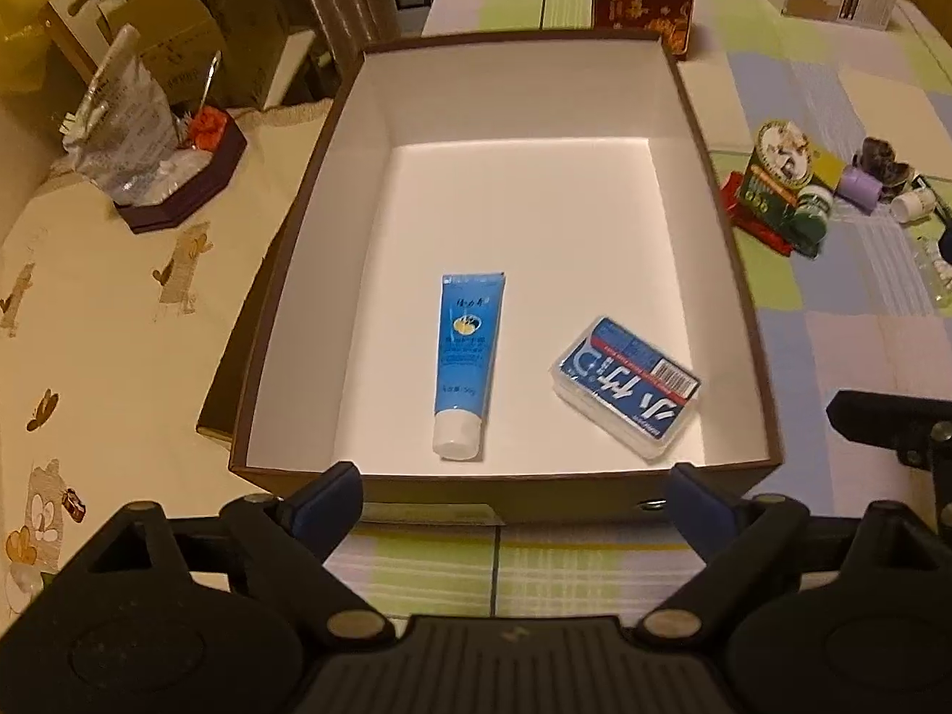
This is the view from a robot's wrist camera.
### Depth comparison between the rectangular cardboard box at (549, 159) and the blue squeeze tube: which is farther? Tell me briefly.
The rectangular cardboard box.

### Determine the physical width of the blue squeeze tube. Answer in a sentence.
It measures about 35 millimeters.

